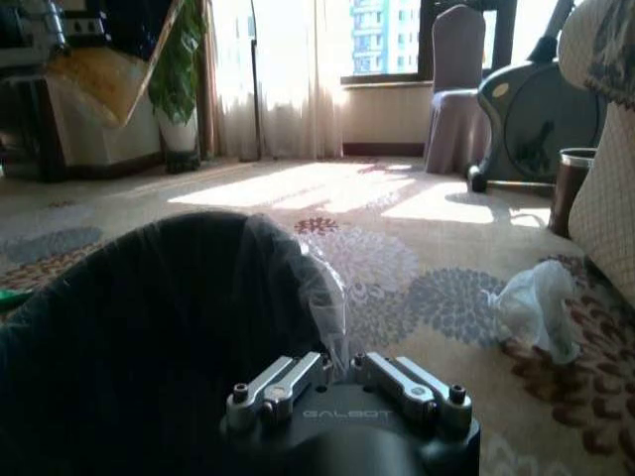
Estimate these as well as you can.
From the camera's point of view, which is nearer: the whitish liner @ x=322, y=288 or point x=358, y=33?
whitish liner @ x=322, y=288

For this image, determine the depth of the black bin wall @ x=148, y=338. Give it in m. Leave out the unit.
0.24

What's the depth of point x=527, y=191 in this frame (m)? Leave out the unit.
1.87

